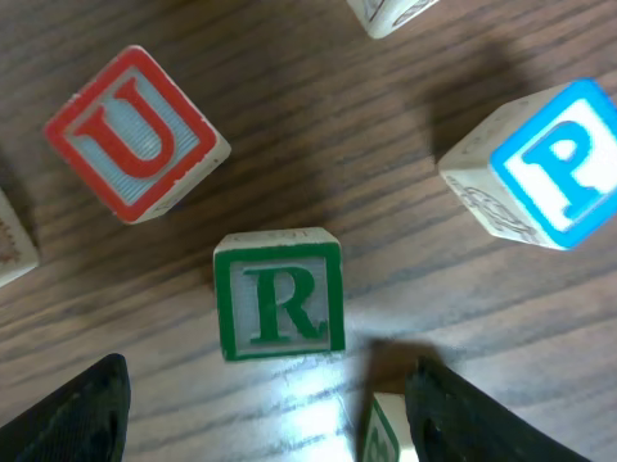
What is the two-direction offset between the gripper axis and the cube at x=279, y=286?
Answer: Shift it 0.2 inches right and 0.7 inches up.
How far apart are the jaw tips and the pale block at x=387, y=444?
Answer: The fingertips are 1.8 inches from the pale block at x=387, y=444.
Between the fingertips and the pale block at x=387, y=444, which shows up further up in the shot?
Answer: In the shot, the fingertips appear further up.
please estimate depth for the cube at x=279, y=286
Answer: Roughly 3.8 inches from the viewpoint.
